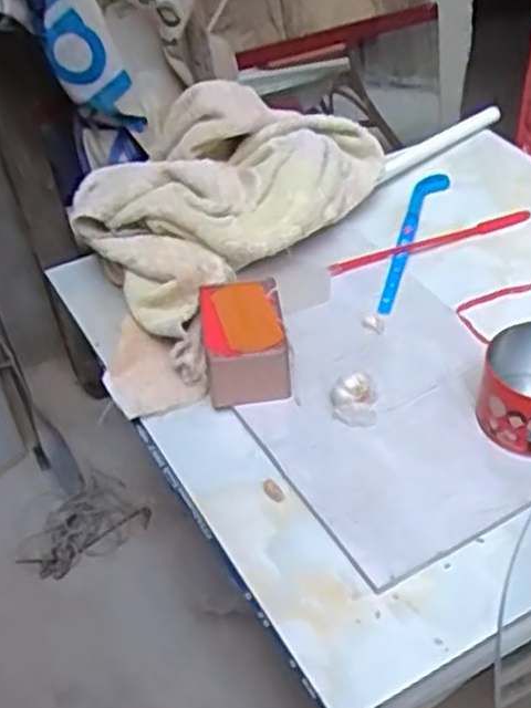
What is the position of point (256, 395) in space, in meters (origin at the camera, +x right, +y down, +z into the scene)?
(-0.011, 0.049, 0.976)

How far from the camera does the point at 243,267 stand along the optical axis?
1.15m

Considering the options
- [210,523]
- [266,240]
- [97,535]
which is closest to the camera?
[210,523]

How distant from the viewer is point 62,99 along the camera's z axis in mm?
1300

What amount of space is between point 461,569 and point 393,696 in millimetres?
151

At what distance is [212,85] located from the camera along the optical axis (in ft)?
4.05

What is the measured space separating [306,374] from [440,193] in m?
0.48

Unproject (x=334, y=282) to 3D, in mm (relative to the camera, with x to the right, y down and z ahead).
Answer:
(95, -97, 1145)

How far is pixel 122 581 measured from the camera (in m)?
1.39

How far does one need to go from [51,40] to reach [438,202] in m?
0.61

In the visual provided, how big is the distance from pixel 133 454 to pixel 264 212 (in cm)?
63.3

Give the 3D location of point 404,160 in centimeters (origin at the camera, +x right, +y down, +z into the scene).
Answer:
(22.7, -31.2, 136.6)

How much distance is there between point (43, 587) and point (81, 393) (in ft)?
1.36

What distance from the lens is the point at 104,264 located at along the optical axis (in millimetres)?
1169

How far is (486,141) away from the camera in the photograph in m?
1.45

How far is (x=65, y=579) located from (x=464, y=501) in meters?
0.80

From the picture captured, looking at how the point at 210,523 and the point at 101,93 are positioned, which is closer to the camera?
the point at 210,523

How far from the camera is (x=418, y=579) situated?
2.624ft

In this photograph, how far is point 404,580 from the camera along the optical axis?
800 mm

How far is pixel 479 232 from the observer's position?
1.24 meters

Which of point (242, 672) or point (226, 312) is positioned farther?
point (242, 672)

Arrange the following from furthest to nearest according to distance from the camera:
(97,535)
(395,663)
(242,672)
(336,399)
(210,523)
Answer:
(97,535)
(242,672)
(336,399)
(210,523)
(395,663)

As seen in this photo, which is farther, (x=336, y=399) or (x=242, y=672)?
(x=242, y=672)
